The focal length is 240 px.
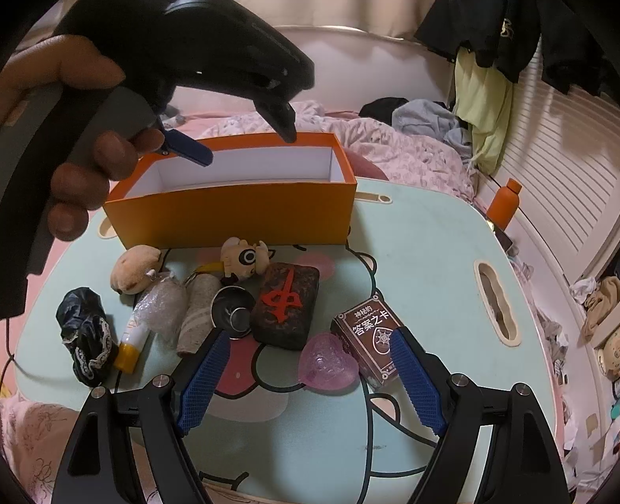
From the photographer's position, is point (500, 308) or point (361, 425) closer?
point (361, 425)

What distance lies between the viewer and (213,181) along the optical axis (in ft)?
0.963

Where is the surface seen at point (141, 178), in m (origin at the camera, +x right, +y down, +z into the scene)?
(-0.202, -0.092, 0.232)

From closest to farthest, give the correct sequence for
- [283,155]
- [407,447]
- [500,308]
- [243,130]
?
[407,447]
[500,308]
[283,155]
[243,130]

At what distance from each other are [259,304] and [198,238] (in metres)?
0.104

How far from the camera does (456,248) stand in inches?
9.36

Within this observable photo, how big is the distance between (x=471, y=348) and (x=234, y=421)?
0.185 meters

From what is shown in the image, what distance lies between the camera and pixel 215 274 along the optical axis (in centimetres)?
17.2

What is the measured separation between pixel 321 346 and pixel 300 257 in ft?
0.299

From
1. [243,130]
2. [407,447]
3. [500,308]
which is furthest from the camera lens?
[243,130]

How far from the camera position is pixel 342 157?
0.226m

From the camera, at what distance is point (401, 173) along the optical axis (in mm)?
674

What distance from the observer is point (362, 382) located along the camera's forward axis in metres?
0.141

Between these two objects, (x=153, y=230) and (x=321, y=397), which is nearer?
(x=321, y=397)

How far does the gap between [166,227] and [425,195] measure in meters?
0.322

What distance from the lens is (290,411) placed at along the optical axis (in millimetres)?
126

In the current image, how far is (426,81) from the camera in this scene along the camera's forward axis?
0.946 metres

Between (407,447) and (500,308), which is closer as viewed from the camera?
(407,447)

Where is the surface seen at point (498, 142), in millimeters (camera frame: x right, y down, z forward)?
(674, -407, 611)

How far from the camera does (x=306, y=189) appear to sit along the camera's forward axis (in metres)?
0.182

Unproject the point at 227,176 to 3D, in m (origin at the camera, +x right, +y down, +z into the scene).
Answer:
(-0.105, -0.098, 0.291)

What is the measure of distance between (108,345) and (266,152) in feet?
0.849

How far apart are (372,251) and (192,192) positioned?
0.169m
